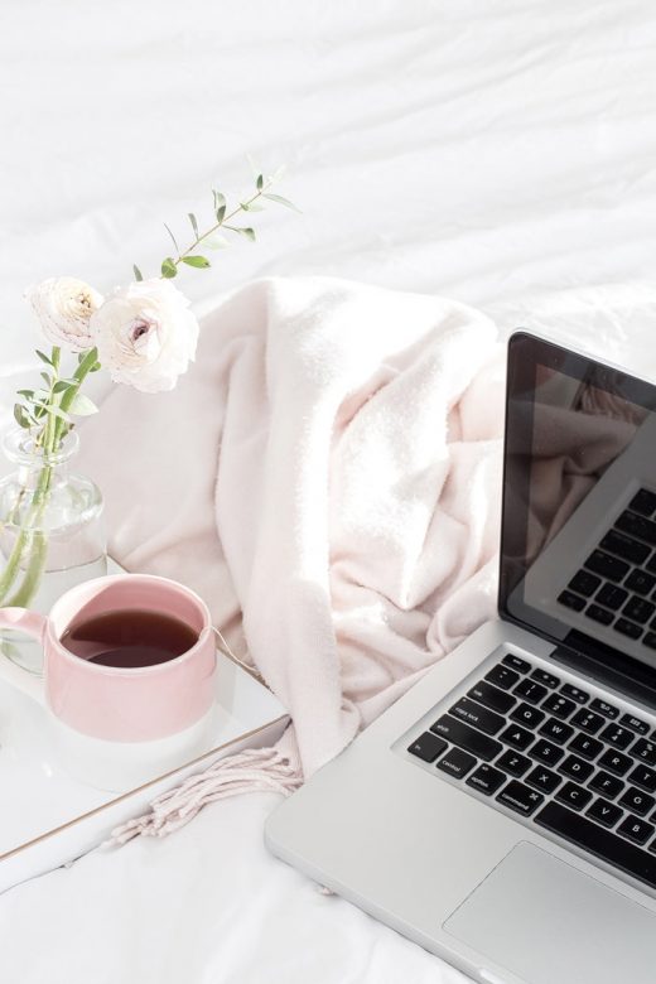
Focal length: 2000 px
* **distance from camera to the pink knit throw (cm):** 120
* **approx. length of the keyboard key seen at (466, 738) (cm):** 4
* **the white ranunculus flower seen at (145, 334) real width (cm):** 6
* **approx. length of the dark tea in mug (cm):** 7
